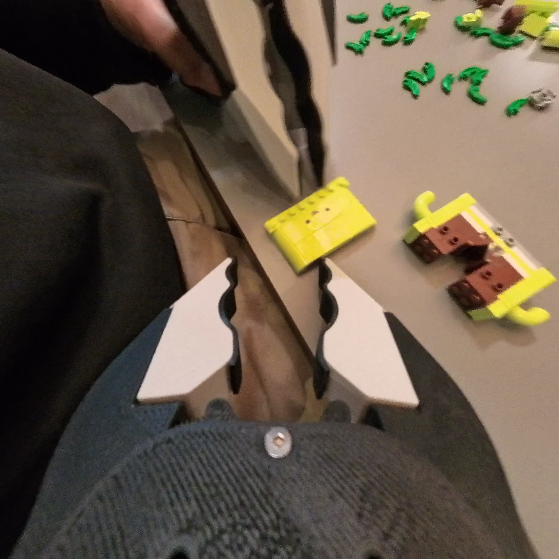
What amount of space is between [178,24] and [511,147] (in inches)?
8.84

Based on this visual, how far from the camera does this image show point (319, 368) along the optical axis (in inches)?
3.01

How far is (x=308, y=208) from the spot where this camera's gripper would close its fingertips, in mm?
37

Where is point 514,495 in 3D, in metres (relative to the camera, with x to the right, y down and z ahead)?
(0.116, 0.106, 0.115)

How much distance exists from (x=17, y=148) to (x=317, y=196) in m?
0.169

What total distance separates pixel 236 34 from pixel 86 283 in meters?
0.142

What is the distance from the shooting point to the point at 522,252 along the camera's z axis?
0.430 feet

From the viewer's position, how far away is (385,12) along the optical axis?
21.3 centimetres

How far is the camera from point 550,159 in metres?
0.165

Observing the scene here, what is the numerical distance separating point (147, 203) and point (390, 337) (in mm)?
165

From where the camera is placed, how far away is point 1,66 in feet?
0.450

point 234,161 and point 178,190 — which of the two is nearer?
point 234,161

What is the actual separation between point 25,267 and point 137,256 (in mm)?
48

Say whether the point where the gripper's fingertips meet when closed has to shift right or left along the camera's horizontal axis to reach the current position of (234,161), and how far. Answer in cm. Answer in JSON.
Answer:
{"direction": "left", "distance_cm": 3.6}

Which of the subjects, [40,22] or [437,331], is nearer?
[437,331]

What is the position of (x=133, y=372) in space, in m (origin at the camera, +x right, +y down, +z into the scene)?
(-0.042, 0.027, 0.068)

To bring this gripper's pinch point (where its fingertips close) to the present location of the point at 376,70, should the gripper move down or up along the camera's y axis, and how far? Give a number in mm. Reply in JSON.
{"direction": "up", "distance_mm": 164}

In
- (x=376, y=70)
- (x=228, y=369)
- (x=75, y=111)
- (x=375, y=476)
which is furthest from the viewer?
(x=376, y=70)

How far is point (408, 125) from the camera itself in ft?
0.597

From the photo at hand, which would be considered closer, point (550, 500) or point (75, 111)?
point (550, 500)

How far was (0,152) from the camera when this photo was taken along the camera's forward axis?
0.118 meters

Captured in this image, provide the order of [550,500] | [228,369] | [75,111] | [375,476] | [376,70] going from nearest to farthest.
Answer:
[375,476] < [228,369] < [550,500] < [75,111] < [376,70]

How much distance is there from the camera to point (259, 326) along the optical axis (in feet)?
0.614

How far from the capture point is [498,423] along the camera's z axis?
124 millimetres

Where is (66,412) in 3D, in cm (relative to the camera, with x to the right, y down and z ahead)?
(-9.0, 5.6, 9.9)

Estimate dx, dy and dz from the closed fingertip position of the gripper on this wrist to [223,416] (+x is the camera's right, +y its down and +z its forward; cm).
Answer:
(-1.4, 4.8, -9.5)

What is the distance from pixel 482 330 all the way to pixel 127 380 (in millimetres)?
177
